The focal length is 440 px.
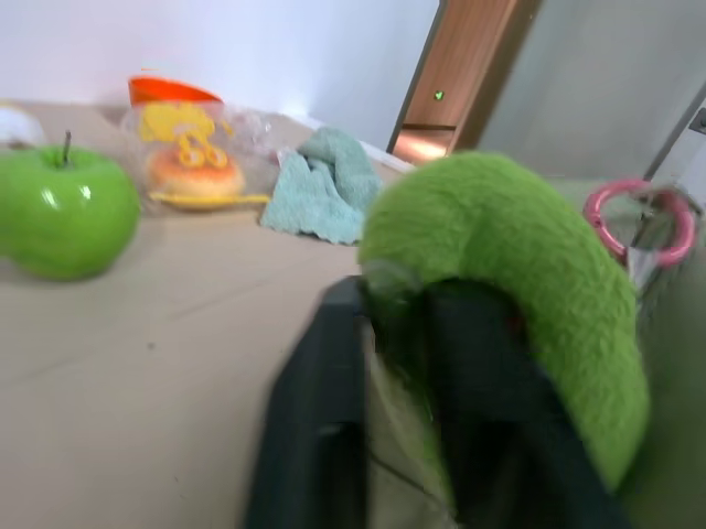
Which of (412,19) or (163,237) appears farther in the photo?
(412,19)

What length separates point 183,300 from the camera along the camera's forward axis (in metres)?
0.27

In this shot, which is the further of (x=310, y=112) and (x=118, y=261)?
(x=310, y=112)

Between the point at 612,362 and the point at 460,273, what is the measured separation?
3.0 cm

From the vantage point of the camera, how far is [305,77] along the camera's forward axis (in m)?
0.84

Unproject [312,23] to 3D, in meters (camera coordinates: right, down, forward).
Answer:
(-0.073, -0.447, 0.794)

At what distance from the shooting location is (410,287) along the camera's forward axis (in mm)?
84

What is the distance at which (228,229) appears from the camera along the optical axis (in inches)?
15.02

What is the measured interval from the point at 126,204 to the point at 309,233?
19.7 cm

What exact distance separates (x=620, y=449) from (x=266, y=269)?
0.965ft

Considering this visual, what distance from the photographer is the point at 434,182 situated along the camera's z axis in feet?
0.28

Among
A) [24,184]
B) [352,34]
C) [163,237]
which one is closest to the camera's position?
[24,184]

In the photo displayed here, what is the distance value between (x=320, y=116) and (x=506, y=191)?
910mm

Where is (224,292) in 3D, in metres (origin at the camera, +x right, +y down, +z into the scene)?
(-0.086, 0.018, 0.293)

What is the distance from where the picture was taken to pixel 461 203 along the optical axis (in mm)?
82

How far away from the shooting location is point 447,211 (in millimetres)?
82

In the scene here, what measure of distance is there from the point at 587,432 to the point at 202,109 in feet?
1.30

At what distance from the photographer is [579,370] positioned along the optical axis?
0.08m

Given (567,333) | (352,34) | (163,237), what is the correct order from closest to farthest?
(567,333), (163,237), (352,34)

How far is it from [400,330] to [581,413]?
0.116ft

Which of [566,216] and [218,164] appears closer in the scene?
[566,216]

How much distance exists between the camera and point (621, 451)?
0.247 feet

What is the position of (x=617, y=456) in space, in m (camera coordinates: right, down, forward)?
(0.047, 0.034, 0.075)
